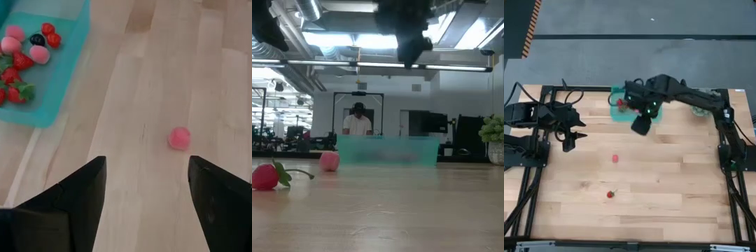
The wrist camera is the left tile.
In the wrist camera image, pointing straight at the dark berry at <37, 40> requires the gripper to move up.
To bring the tool in line with the dark berry at <37, 40>, nudge it left.
The forward offset of the dark berry at <37, 40> from the gripper's fingertips along the gripper's pointing direction is 336 mm.
